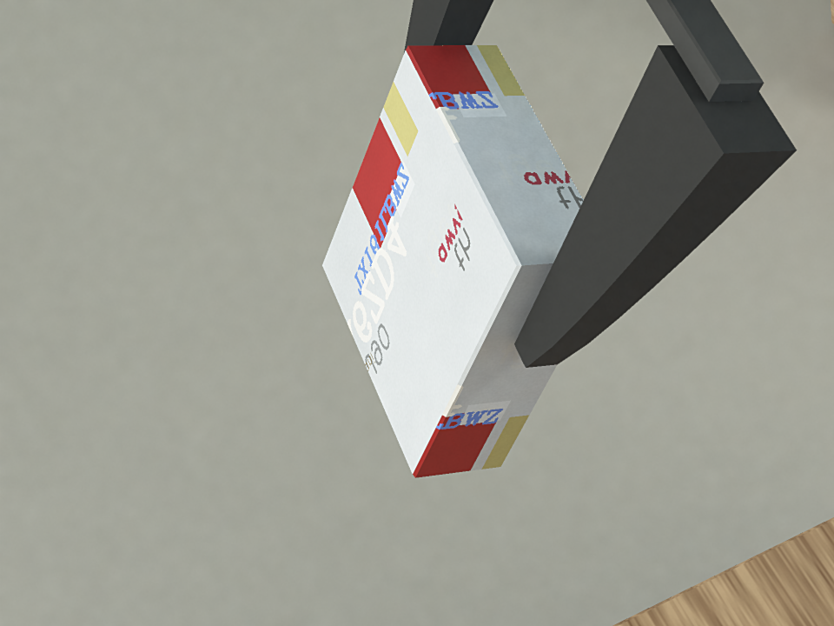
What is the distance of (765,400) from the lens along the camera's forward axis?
142.4 centimetres

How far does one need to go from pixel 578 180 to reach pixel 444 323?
1.168 metres

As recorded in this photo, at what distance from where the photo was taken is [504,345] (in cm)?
44.6

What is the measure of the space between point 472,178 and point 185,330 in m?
1.183

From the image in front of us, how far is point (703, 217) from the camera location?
15.02 inches

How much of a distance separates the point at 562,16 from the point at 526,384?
1324 millimetres

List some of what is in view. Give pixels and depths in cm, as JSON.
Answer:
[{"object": "box", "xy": [452, 255], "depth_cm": 45.1}]

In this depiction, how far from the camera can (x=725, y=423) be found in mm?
1418

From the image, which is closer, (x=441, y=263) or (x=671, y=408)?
(x=441, y=263)

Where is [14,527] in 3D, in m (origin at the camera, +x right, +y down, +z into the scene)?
(-0.337, 0.179, 1.506)

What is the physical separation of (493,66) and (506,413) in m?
0.091

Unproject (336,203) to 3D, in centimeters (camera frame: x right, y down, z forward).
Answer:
(-7.4, -10.1, 165.8)

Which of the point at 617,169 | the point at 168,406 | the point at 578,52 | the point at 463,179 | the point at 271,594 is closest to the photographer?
the point at 617,169

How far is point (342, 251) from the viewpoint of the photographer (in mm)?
510

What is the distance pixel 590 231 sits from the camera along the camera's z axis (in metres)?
0.407

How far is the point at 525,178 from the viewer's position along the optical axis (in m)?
0.444

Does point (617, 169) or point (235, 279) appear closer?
point (617, 169)

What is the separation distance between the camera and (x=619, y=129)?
1.283ft
